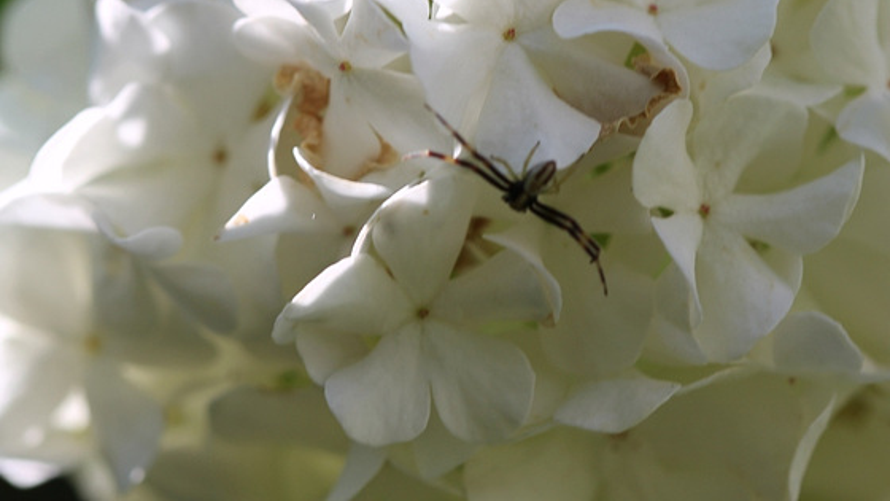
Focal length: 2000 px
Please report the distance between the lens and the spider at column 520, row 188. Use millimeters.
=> 154 millimeters
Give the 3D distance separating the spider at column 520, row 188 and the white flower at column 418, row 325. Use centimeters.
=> 1.6 centimeters
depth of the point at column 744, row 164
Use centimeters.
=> 16.4 centimeters
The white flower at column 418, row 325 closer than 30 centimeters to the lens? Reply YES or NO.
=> YES
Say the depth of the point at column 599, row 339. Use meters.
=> 0.162 meters
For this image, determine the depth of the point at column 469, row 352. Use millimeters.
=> 161 millimeters
